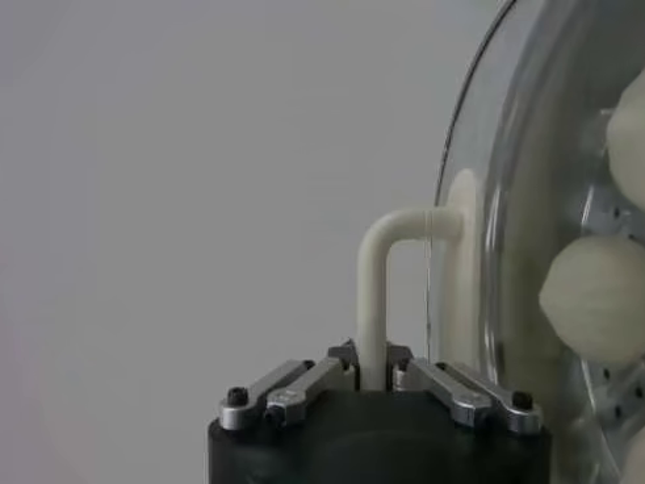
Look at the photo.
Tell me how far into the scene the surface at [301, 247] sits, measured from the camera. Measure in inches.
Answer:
About 21.6 in
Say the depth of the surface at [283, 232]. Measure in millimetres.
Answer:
About 549 mm
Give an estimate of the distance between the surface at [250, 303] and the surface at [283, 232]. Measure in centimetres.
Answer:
About 9.7 cm
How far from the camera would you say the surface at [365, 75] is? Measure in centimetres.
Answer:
About 54.6 cm
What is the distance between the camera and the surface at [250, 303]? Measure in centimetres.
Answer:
About 54.5 cm
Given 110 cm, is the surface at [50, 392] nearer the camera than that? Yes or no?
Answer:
Yes
